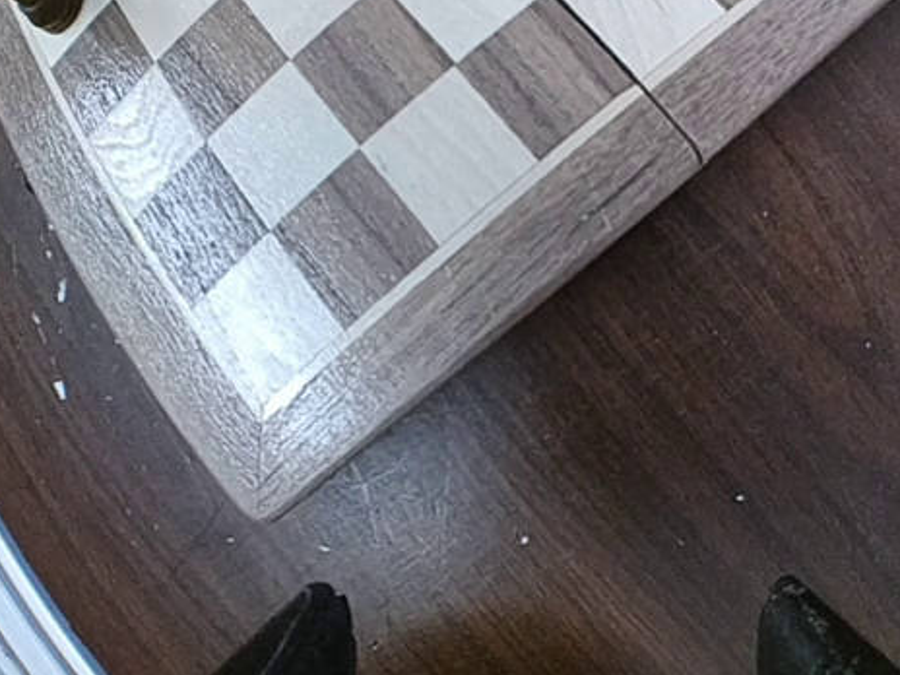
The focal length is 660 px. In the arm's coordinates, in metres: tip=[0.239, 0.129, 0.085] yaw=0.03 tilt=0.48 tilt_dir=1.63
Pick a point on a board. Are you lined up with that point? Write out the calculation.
Board: at (390, 57)
Where the gripper would land: (555, 489)
Error right in the image ≈ -0.037 m
Error up in the image ≈ 0.108 m
Image right, in the arm's axes = (cos(yaw), sin(yaw)) = (cos(0.03), sin(0.03)) = (1.000, 0.030)
Image up, in the arm's axes = (-sin(yaw), cos(yaw)) = (-0.030, 1.000)
Move = error right × image right + error up × image up = -0.037 × (1.000, 0.030) + 0.108 × (-0.030, 1.000) = (-0.040, 0.107) m
Goal = tip + move = (0.239, 0.129) + (-0.040, 0.107) = (0.199, 0.236) m
Length of the move = √((-0.040)² + 0.107²) = 0.114 m
Lined up (within 0.02 m)? 0.114 ≥ 0.02, so no
